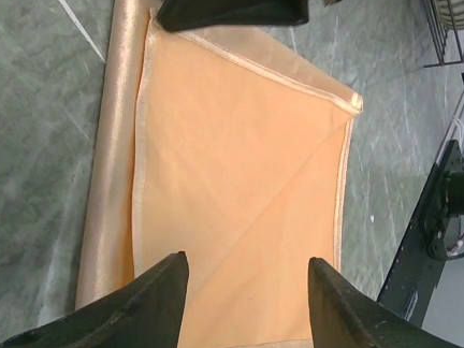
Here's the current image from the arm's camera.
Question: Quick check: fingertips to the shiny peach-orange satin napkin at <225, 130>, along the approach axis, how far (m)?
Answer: Roughly 0.147 m

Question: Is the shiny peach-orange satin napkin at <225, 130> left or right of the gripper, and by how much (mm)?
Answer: Left: 22 mm

